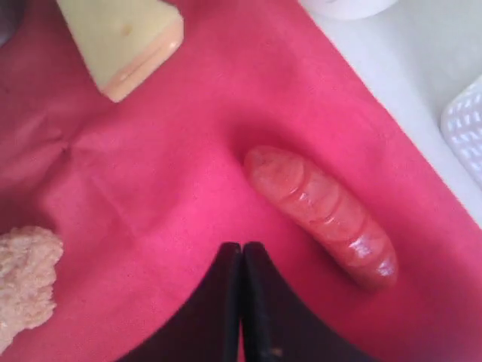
### To grasp the sausage, what opening width is needed, in inches? Roughly is fine. Digits only.
1

### How far is the sausage from me, looking through this camera, in inches? Roughly is fine. Digits only.
7

### How long is the sausage in actual size, in inches? Roughly is fine. Digits only.
4

